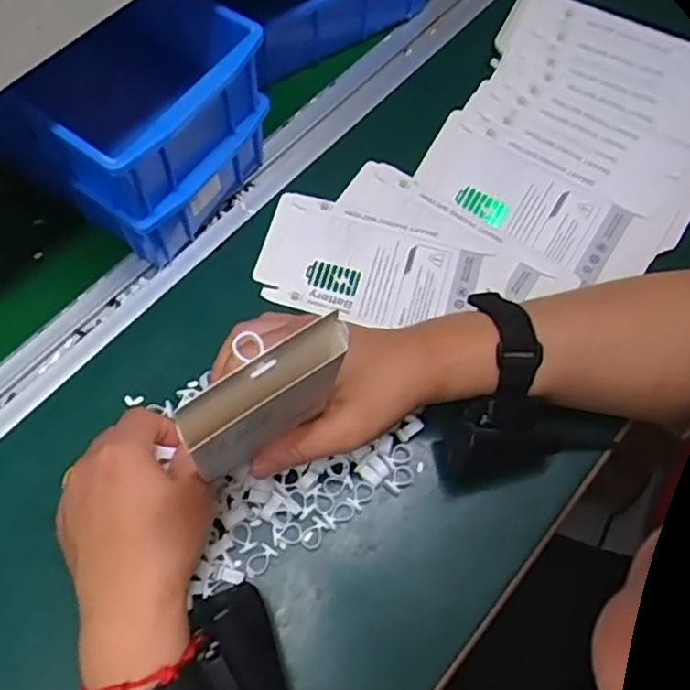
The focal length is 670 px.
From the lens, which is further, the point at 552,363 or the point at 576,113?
the point at 576,113

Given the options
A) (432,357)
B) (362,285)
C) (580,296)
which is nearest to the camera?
(432,357)

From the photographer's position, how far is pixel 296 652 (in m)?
0.39

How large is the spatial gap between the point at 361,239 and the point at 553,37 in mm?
220

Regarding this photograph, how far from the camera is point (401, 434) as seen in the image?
1.397 ft

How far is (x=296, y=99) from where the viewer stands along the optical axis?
0.57 metres

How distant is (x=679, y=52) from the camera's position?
0.51 metres

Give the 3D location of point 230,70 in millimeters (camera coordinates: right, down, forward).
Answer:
(-66, -157, 383)

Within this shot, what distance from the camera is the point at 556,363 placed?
392mm

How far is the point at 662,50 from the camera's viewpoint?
0.51m

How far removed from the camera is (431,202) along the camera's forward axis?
48.9cm

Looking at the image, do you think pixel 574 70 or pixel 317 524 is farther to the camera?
pixel 574 70

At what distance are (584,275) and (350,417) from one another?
0.21 m

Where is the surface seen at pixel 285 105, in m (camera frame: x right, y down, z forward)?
(-0.051, -0.205, 0.574)

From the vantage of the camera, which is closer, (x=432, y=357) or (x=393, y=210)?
(x=432, y=357)

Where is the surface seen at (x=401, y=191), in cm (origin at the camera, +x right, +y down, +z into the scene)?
(4.2, -11.3, 49.5)

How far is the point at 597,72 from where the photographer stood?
50.7 centimetres

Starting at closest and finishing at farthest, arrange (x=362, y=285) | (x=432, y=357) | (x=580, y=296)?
(x=432, y=357) < (x=580, y=296) < (x=362, y=285)

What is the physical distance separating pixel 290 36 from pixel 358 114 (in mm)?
80

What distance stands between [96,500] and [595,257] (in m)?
0.36

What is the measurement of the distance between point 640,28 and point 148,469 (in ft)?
1.59

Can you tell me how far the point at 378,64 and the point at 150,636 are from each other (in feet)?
1.51

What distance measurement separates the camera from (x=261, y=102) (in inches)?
17.98
